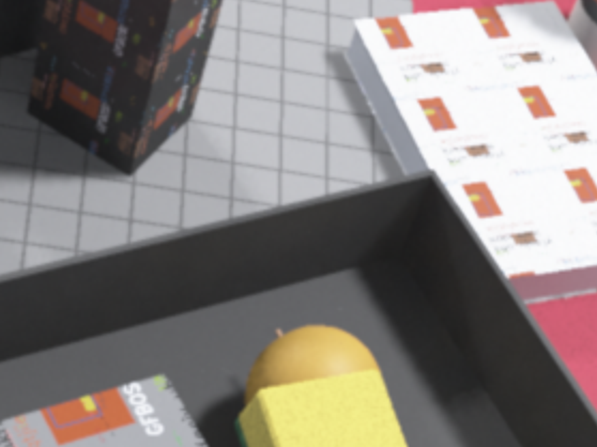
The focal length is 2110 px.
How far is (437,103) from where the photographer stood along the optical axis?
128.8cm

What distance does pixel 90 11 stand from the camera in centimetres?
116.6

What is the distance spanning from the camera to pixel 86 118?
48.07 inches

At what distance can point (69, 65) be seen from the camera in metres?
1.202

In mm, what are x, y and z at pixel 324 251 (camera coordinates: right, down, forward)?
(15, 16, 1191)

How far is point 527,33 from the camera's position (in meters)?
1.350

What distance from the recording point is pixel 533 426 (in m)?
1.146

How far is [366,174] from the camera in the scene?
50.28 inches

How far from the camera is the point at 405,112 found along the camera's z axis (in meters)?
1.277

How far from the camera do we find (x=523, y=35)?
1.347m
